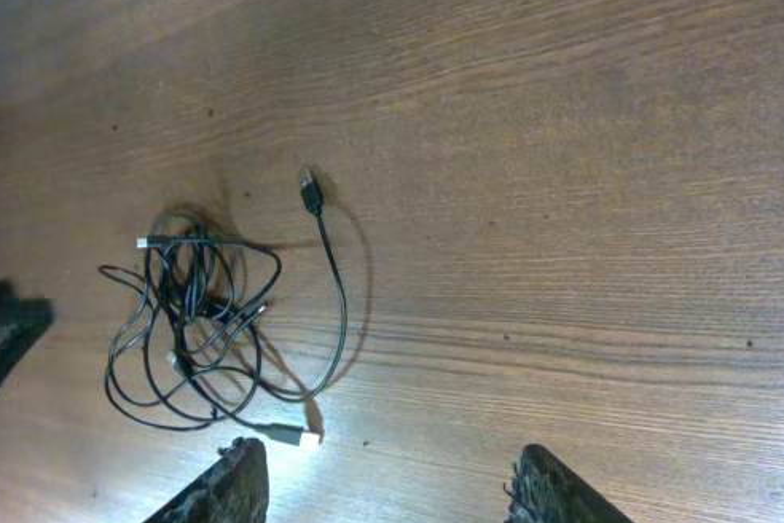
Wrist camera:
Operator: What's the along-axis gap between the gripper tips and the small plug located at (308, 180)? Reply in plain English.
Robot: Projected onto the approach axis, the distance from the fingertips to the small plug located at (308, 180) comes to 296mm.
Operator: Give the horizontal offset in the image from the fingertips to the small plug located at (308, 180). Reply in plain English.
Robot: Seen from the wrist camera, the small plug located at (308, 180) is offset from the fingertips by 66mm to the left.
